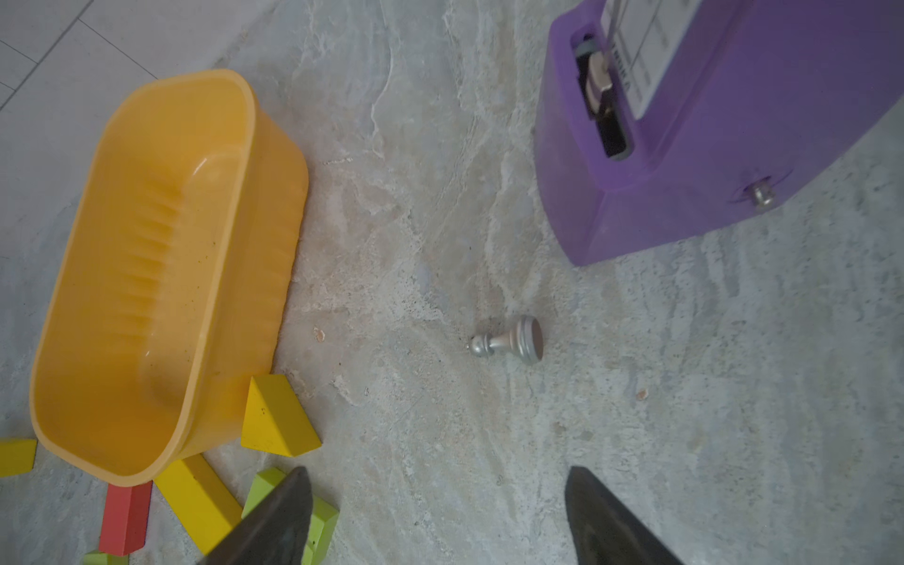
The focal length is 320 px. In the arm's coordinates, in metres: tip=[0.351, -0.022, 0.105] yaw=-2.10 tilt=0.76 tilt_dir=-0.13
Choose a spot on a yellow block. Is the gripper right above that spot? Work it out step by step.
Yellow block: pixel (278, 430)
Spot straight below the gripper: (496, 430)
Offset right in the picture: about -0.128 m
Offset up in the picture: about -0.003 m
Picture right, in the arm's axes = (cos(yaw), sin(yaw)) = (cos(-2.10), sin(-2.10)) = (-0.505, -0.863)
Picture up, in the arm's axes = (-sin(yaw), cos(yaw)) = (0.863, -0.505)
Move = offset right * picture right + offset up * picture up = -0.128 * (-0.505, -0.863) + (-0.003) * (0.863, -0.505) = (0.062, 0.112) m
Goal = tip + move = (0.351, -0.022) + (0.062, 0.112) = (0.413, 0.090) m
Distance to move = sqrt(0.062^2 + 0.112^2) = 0.128 m
Lined up (within 0.02 m)? 0.128 >= 0.02, so no
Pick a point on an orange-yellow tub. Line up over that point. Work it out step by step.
Orange-yellow tub: pixel (165, 314)
Spot straight below the gripper: (496, 430)
Offset right in the picture: about -0.292 m
Offset up in the picture: about 0.076 m
Picture right, in the arm's axes = (cos(yaw), sin(yaw)) = (cos(-2.10), sin(-2.10)) = (-0.505, -0.863)
Picture up, in the arm's axes = (-sin(yaw), cos(yaw)) = (0.863, -0.505)
Move = offset right * picture right + offset up * picture up = -0.292 * (-0.505, -0.863) + 0.076 * (0.863, -0.505) = (0.213, 0.214) m
Goal = tip + move = (0.351, -0.022) + (0.213, 0.214) = (0.564, 0.192) m
Distance to move = sqrt(0.213^2 + 0.214^2) = 0.302 m
Lined up already (within 0.02 m)? 0.302 >= 0.02, so no
